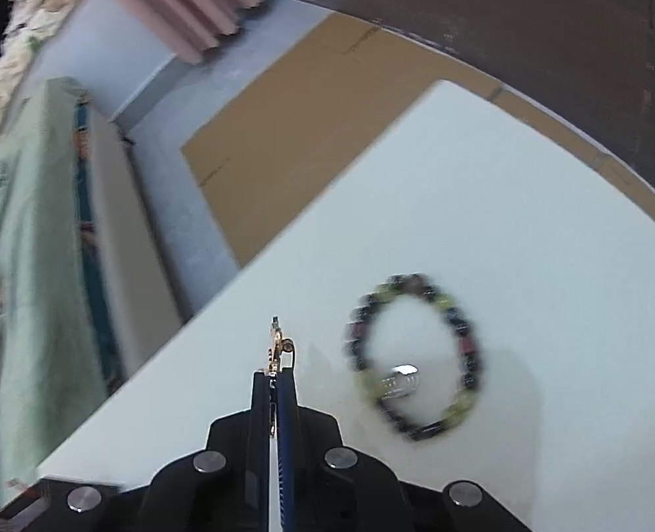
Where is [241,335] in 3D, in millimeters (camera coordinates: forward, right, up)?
(221, -48, -39)

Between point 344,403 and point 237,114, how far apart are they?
1136 mm

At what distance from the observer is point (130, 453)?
0.224m

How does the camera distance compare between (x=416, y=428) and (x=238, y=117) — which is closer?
(x=416, y=428)

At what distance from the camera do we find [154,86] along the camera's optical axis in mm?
1438

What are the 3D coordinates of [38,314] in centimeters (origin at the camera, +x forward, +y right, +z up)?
(42.4, -36.9, -6.2)

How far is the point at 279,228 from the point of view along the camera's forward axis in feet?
2.865

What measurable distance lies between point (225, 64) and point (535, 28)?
3.769 ft

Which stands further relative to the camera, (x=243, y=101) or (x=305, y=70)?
(x=243, y=101)

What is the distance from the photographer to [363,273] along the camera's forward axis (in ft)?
0.654

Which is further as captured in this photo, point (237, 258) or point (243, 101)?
point (243, 101)

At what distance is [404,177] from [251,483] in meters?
0.169

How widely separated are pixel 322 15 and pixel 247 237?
0.838m

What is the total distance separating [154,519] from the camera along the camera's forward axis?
6.0cm

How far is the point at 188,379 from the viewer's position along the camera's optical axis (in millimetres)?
226

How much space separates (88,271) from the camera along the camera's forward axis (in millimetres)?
625

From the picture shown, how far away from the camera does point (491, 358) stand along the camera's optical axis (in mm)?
155
